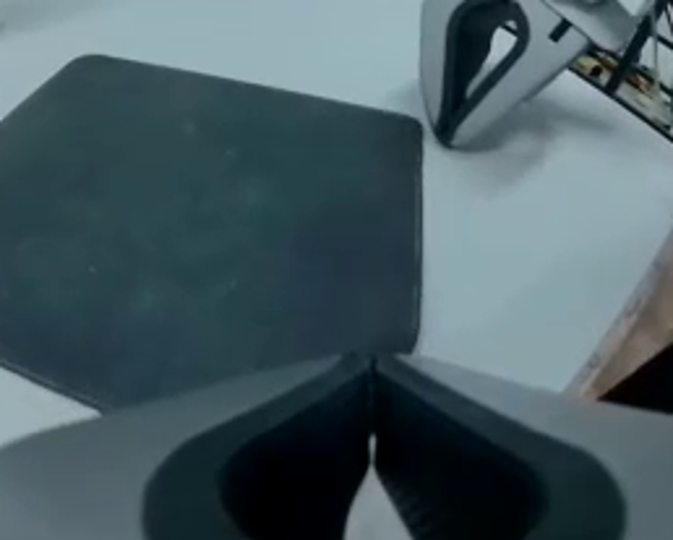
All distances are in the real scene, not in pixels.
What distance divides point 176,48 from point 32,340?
231mm

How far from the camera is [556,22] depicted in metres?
0.15

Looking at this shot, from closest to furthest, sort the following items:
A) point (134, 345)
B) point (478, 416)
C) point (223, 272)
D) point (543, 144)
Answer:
point (478, 416), point (134, 345), point (223, 272), point (543, 144)

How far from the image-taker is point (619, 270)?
0.20 metres

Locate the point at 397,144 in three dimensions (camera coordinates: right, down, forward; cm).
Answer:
(3.7, -7.6, 23.0)

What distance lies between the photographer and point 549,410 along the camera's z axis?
76 millimetres

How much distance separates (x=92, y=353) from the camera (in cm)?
14.5

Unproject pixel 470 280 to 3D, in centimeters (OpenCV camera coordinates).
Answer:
(6.4, 0.7, 18.5)

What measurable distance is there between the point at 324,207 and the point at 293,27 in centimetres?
21.1

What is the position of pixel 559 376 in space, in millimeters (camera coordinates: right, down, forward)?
(96, 51, 162)

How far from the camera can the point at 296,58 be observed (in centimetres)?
27.2

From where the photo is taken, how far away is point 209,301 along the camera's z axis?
164 mm

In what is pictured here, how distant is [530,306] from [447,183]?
0.274 feet

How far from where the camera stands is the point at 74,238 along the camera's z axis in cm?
16.9

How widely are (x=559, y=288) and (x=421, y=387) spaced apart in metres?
0.13

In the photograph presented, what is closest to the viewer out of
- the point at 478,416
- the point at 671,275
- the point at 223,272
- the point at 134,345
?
the point at 478,416

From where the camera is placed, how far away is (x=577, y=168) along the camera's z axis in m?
0.24

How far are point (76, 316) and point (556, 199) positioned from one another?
261 mm

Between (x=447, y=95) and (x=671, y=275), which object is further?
(x=671, y=275)

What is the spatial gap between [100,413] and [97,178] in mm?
117

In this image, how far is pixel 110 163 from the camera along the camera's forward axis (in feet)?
0.64

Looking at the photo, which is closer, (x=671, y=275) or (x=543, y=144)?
(x=543, y=144)
